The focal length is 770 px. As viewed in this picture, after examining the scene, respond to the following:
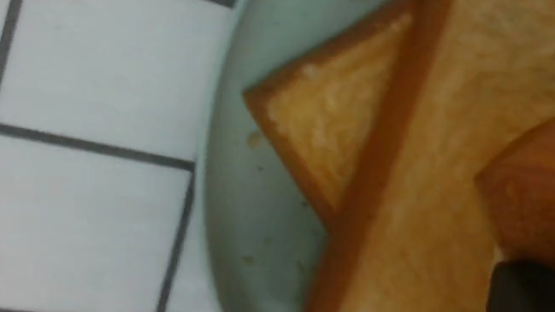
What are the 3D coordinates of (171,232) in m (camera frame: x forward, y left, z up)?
(0.182, 0.025, -0.018)

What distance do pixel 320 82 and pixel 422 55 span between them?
0.023 meters

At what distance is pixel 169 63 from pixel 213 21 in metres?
0.014

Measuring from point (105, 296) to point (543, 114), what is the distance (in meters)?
0.108

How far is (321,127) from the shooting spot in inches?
6.69

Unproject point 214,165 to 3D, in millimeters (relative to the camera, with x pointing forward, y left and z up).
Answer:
(171, 14, -2)

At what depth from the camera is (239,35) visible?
0.551ft

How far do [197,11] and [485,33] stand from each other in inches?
2.52

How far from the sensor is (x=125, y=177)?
17.5cm

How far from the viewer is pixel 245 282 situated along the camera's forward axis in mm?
181

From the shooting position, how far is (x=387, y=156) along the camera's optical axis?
166 millimetres

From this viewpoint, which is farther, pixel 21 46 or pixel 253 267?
pixel 253 267

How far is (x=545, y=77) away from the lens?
0.174 m

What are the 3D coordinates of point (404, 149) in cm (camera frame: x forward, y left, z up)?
(16.3, -2.7, 0.1)

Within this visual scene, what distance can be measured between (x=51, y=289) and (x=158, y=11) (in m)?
0.067

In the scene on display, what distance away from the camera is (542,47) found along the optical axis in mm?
173

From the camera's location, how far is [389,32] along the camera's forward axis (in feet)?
0.568

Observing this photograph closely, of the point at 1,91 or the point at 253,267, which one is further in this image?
the point at 253,267

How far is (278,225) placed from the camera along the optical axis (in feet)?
0.608

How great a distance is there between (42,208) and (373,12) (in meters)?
0.089
